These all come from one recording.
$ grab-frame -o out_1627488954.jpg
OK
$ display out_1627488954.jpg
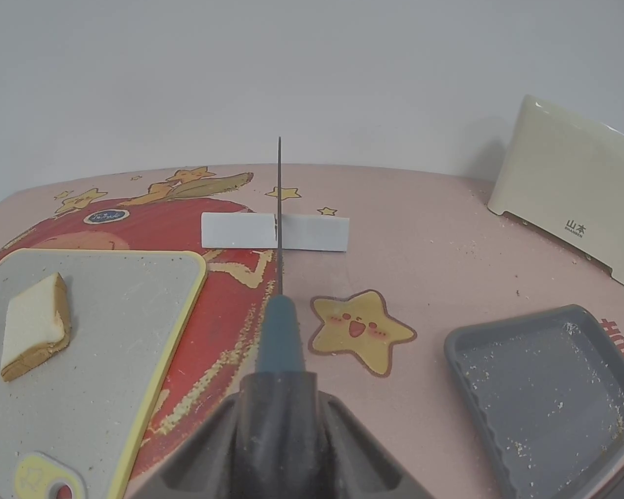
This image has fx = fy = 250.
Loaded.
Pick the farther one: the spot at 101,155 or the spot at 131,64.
the spot at 101,155
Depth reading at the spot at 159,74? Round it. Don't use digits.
twelve inches
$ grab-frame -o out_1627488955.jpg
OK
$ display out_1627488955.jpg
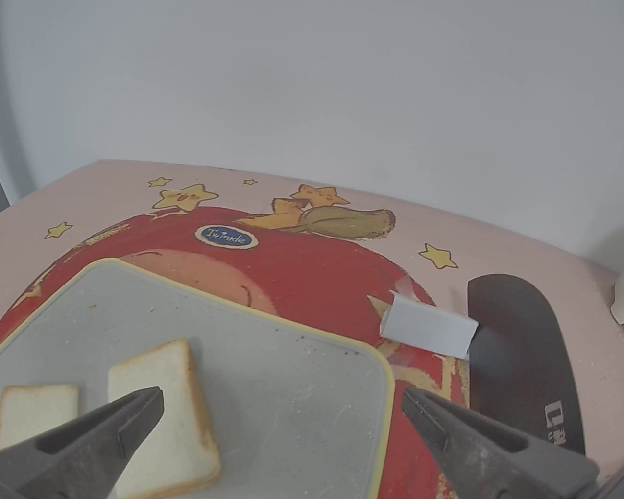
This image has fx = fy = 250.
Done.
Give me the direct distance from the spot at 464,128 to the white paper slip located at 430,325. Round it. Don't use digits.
eleven inches
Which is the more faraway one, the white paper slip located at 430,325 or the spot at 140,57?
the spot at 140,57
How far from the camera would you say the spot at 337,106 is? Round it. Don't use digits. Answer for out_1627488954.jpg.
fourteen inches
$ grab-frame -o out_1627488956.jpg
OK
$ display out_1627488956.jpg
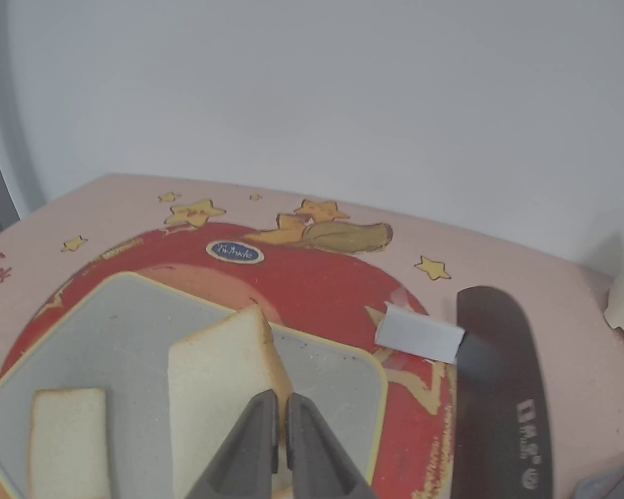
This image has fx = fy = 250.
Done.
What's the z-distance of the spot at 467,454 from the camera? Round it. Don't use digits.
four inches
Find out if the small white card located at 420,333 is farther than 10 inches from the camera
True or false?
false
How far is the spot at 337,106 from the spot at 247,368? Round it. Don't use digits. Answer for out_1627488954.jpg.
fifteen inches
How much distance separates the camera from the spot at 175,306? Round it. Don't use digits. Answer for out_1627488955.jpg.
six inches
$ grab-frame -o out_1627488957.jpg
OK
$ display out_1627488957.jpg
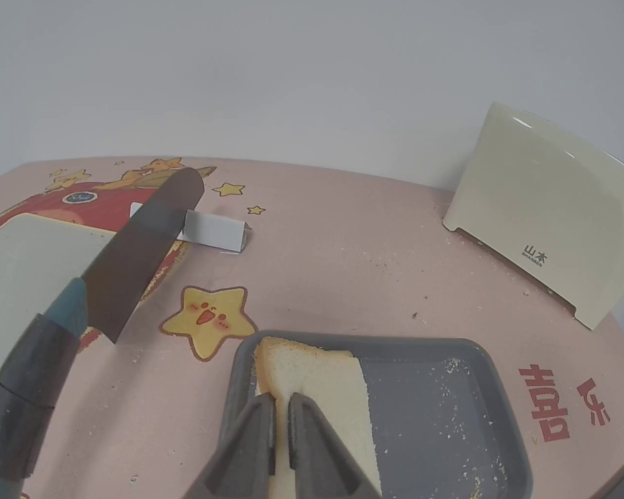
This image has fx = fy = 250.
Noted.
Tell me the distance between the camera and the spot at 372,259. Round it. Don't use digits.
nine inches
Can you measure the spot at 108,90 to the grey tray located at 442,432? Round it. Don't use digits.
twenty-five inches
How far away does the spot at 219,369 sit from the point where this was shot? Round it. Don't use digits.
five inches
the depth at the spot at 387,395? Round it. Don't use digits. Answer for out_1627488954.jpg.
four inches
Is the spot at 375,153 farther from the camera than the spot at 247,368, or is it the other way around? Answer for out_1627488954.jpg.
the spot at 375,153
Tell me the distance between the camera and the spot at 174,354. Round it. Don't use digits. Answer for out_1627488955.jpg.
five inches
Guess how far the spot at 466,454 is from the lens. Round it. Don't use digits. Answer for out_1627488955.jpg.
two inches
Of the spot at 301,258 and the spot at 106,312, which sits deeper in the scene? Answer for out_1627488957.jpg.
the spot at 301,258
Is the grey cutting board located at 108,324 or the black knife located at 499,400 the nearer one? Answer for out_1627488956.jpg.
the black knife
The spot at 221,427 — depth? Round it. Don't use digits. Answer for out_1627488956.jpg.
three inches
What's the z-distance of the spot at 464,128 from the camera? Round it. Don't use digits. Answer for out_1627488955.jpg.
eleven inches
